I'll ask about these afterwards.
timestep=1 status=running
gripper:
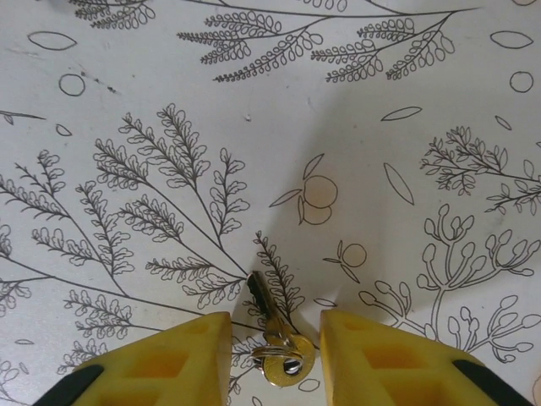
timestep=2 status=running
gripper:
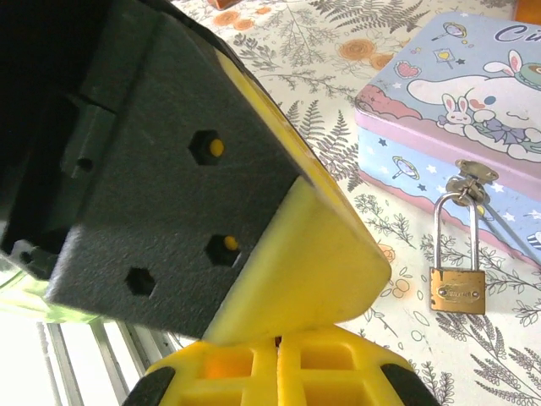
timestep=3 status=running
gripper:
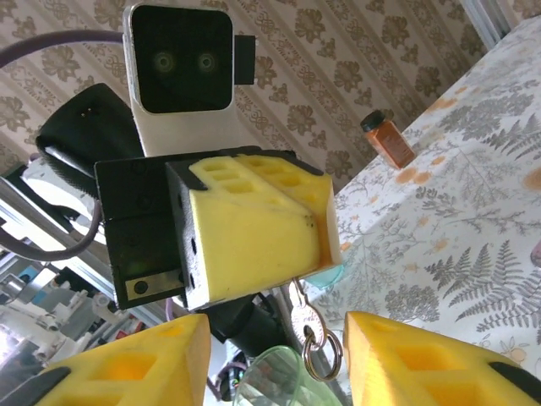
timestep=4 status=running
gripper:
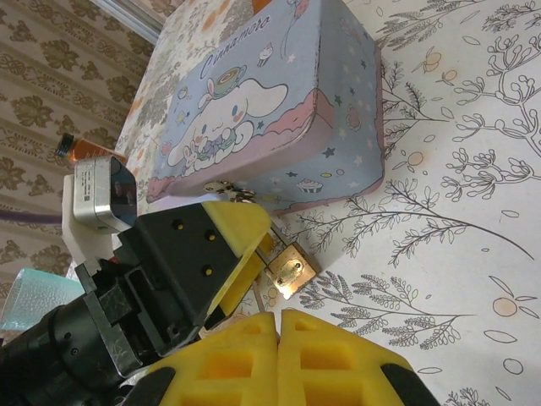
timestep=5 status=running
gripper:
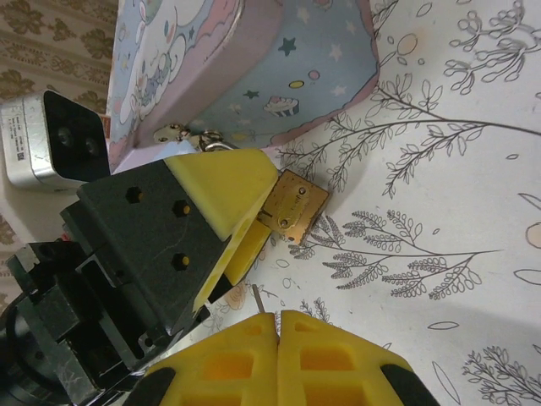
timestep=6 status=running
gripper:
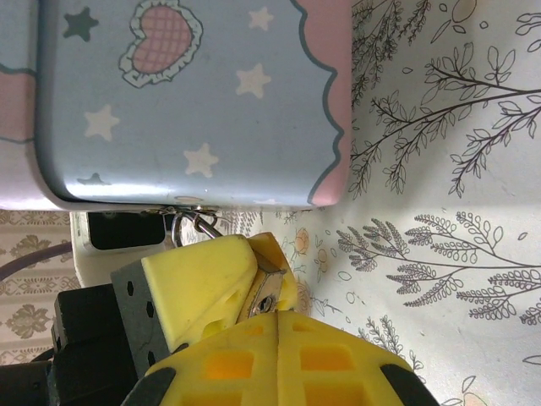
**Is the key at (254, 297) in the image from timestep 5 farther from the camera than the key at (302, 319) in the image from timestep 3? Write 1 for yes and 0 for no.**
1

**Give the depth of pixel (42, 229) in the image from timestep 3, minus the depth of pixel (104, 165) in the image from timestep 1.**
513 mm

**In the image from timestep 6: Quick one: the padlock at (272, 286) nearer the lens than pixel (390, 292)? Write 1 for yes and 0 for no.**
1

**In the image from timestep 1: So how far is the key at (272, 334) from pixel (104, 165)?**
65 mm

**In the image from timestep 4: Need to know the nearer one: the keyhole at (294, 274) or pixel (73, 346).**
Pixel (73, 346)

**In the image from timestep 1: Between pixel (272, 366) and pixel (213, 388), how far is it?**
30 mm

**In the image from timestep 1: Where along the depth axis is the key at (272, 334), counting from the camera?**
93 mm

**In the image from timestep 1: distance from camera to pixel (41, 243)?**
88 mm

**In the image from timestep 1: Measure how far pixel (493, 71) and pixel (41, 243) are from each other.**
129 mm

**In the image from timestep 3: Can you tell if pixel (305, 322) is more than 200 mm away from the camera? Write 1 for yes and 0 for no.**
0

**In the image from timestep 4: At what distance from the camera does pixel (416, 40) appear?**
223 mm

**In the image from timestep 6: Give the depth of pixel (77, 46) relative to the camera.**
70 mm

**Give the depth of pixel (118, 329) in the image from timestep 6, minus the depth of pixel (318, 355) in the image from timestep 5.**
71 mm

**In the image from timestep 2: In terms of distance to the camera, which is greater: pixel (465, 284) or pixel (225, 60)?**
Pixel (465, 284)

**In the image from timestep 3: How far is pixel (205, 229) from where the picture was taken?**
95 mm

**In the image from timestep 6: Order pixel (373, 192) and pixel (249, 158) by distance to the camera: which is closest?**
Pixel (249, 158)

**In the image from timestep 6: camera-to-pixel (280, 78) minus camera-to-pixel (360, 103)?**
-93 mm

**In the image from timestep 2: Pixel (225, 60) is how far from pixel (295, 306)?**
53 mm

